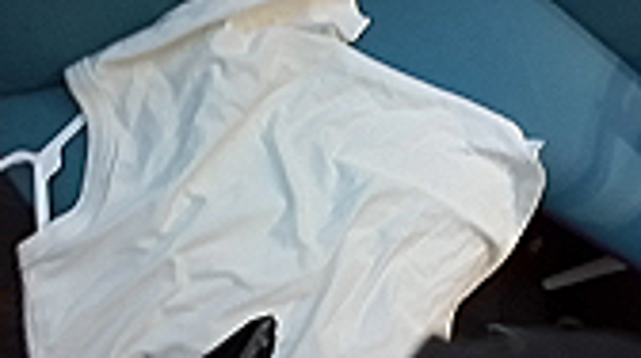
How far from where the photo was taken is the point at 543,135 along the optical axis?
2.002 ft

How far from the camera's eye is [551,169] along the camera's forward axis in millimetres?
614

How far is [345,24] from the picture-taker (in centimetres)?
48.8
